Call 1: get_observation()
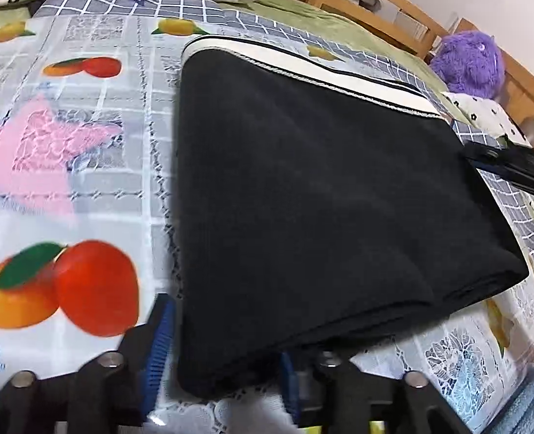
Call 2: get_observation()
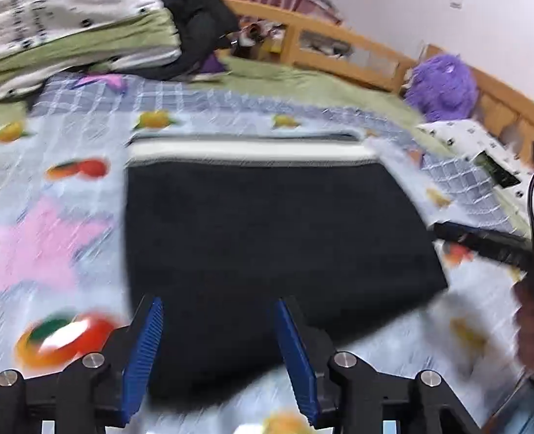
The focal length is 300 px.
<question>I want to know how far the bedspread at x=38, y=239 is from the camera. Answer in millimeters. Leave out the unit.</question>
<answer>221</answer>
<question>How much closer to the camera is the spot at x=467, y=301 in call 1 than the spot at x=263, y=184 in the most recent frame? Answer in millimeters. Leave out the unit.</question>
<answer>145</answer>
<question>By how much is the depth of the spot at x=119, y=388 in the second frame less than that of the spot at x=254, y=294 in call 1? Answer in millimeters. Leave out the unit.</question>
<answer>56</answer>
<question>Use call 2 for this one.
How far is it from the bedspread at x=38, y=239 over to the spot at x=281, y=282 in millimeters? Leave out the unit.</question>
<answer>226</answer>
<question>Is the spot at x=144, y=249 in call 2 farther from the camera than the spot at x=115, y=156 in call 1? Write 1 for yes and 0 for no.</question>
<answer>1</answer>
